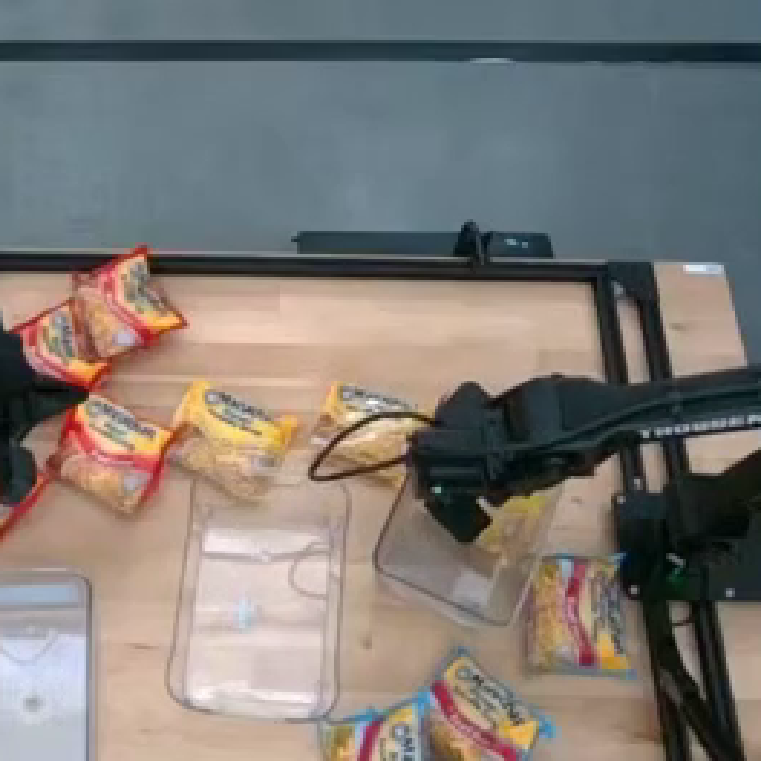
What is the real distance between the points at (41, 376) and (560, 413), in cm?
43.5
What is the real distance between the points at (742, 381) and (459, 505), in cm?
29.0
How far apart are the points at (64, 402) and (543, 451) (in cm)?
40.4
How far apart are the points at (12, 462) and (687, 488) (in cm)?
64.3
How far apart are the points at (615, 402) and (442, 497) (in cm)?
22.6
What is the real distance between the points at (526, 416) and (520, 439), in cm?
1.9
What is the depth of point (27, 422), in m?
0.771
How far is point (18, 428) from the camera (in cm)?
77.4
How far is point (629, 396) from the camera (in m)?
0.705
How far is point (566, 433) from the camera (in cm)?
70.6
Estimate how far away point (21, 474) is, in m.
0.736
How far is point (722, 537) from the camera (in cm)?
89.3
